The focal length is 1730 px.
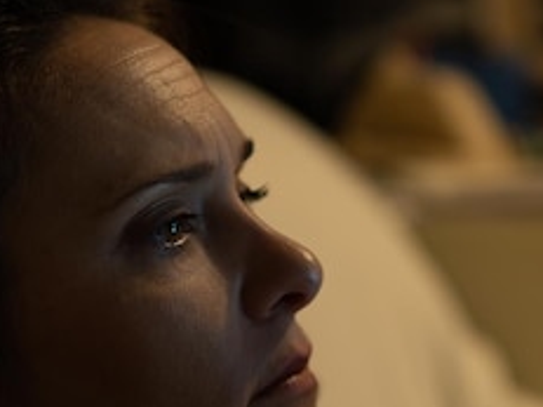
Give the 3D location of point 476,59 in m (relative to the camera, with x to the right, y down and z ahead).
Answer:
(0.42, -0.30, 3.59)

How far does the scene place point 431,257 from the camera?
8.84 feet

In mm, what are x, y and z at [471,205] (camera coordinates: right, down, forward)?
(307, 3, 2658)

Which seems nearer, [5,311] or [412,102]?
[5,311]

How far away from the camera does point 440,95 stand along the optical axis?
9.88ft

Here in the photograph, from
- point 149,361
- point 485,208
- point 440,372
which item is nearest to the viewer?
point 149,361

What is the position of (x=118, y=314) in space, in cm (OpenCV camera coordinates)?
(-8, 6, 88)

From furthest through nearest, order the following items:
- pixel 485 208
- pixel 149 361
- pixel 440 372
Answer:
pixel 485 208 > pixel 440 372 > pixel 149 361

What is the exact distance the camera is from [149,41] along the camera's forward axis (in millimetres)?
973

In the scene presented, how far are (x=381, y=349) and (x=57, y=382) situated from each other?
0.79 metres

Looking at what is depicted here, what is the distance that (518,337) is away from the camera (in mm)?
2655

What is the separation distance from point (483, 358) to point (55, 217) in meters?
1.21

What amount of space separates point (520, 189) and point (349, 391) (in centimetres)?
117

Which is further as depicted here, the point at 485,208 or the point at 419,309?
the point at 485,208

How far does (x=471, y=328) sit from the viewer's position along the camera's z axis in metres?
2.65

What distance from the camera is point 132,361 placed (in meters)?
0.88

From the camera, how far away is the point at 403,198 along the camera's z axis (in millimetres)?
2720

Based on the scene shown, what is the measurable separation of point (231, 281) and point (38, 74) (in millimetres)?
146

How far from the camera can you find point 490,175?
2.85 metres

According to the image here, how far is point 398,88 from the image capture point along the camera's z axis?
121 inches

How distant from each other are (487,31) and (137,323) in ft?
9.83

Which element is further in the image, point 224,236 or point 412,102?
point 412,102

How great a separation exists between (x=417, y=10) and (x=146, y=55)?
2676 mm
